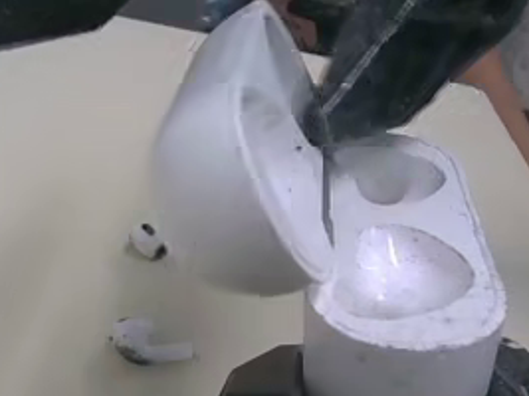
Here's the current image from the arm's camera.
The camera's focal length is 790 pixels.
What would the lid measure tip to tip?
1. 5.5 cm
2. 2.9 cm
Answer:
2. 2.9 cm
